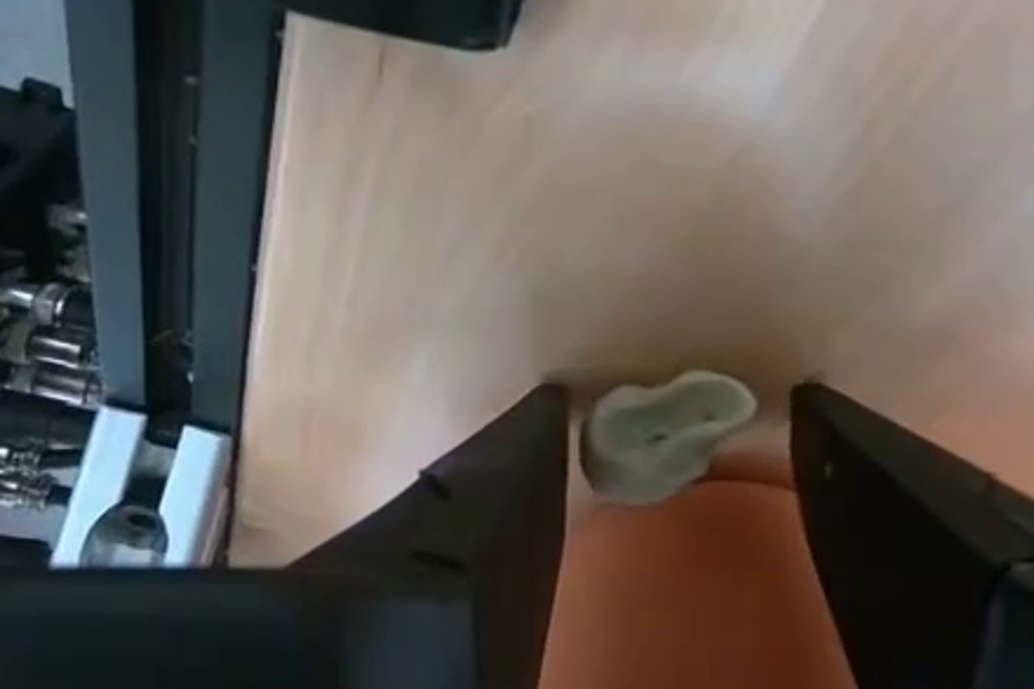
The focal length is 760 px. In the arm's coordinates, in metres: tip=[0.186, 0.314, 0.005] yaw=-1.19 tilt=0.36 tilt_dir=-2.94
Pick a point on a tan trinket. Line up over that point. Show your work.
Tan trinket: at (666, 433)
Spot straight below the gripper: (676, 409)
Offset right in the image ≈ -0.001 m
Offset up in the image ≈ 0.002 m
Image right, in the arm's axes = (cos(yaw), sin(yaw)) = (cos(-1.19), sin(-1.19)) = (0.372, -0.928)
Image up, in the arm's axes = (-sin(yaw), cos(yaw)) = (0.928, 0.372)
Move = offset right · image right + offset up · image up = -0.001 · (0.372, -0.928) + 0.002 · (0.928, 0.372) = (0.001, 0.002) m
Goal = tip + move = (0.186, 0.314) + (0.001, 0.002) = (0.187, 0.316) m
Distance to move = √(0.001² + 0.002²) = 0.002 m
Lined up before the move (within 0.02 m)? 0.002 < 0.02, so yes
